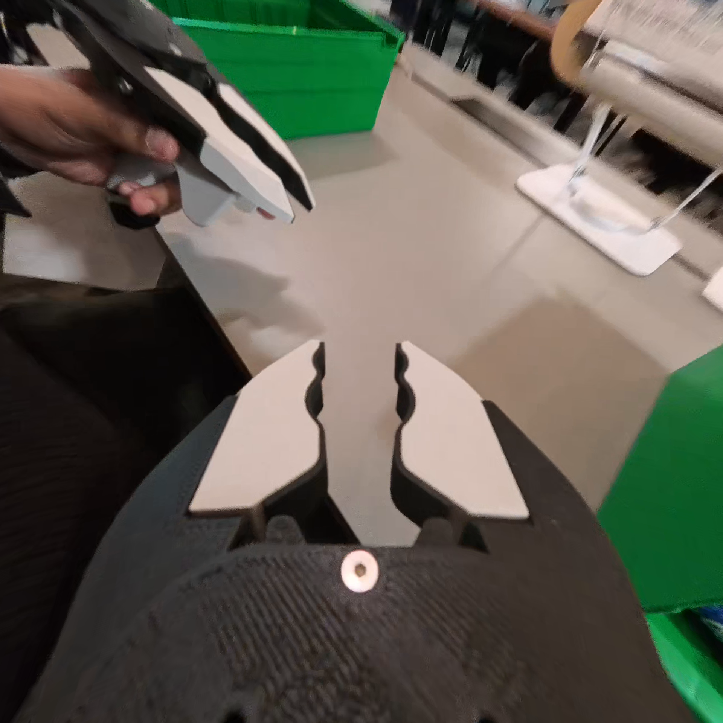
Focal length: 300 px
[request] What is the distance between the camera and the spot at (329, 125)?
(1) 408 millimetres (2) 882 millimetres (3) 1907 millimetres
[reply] 1
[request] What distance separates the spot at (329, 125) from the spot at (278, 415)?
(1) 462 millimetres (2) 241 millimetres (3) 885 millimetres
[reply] 1
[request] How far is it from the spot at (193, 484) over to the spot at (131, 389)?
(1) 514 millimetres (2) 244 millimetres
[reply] 2
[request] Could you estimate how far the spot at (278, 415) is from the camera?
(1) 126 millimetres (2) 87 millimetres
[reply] 2
